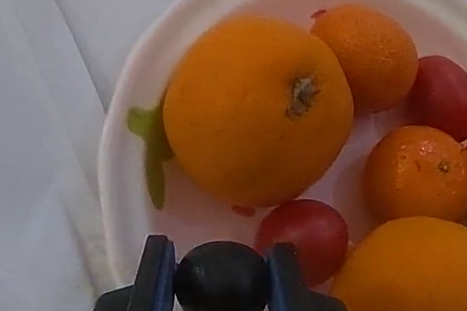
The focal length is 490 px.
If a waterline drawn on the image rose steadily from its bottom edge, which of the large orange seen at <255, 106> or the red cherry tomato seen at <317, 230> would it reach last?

the large orange

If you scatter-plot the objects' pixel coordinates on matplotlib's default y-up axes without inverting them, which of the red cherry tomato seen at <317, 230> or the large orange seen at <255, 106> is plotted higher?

the red cherry tomato

